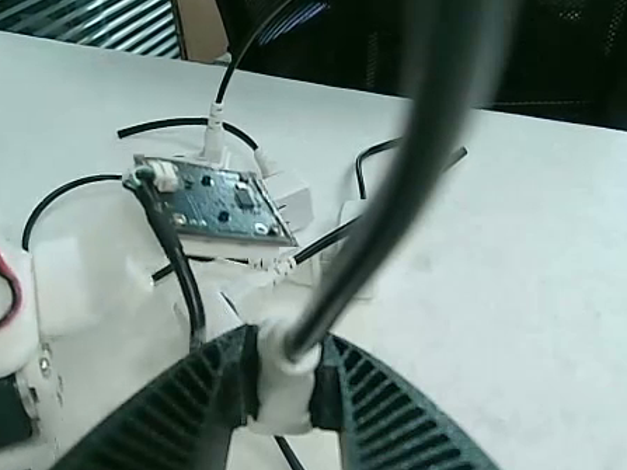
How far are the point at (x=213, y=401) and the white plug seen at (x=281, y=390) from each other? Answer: 2.0 cm.
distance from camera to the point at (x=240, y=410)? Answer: 12.3 cm.
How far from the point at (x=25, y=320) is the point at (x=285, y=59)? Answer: 60.4 cm.
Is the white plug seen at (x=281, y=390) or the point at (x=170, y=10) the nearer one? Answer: The white plug seen at (x=281, y=390).
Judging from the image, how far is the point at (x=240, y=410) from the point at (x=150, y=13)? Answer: 110.6 cm.
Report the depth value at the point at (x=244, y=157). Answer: 41.2 cm.
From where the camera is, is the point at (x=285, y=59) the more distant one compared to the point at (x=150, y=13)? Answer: No.
